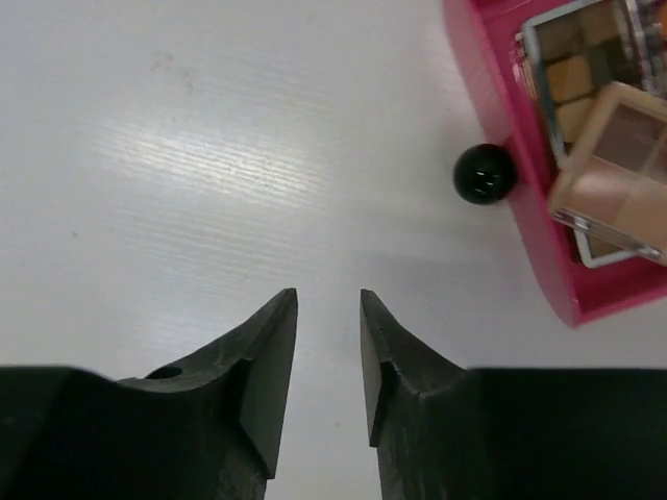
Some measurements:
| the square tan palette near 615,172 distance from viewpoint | 8 in |
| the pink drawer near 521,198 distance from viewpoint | 8 in |
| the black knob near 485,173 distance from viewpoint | 8 in |
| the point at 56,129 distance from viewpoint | 9 in |
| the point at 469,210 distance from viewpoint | 9 in |
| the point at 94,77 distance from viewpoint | 9 in |
